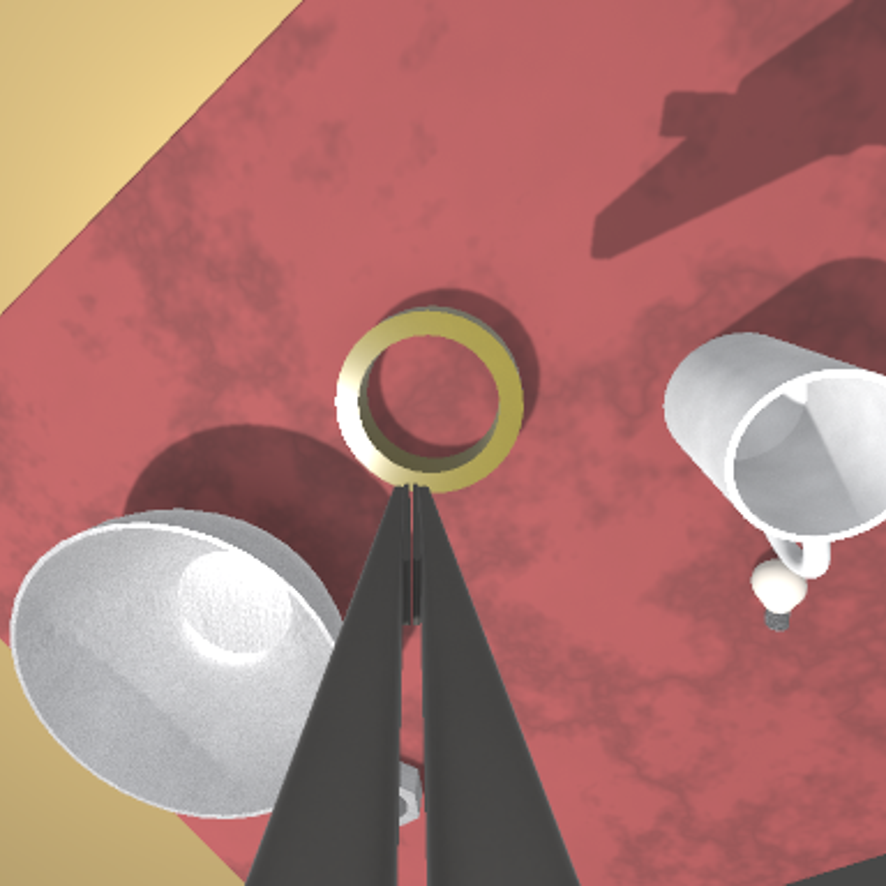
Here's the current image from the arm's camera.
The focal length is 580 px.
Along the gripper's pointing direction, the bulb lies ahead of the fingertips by 11.9 cm.
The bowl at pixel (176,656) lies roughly 32.1 cm from the fingertips.
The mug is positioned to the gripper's right.
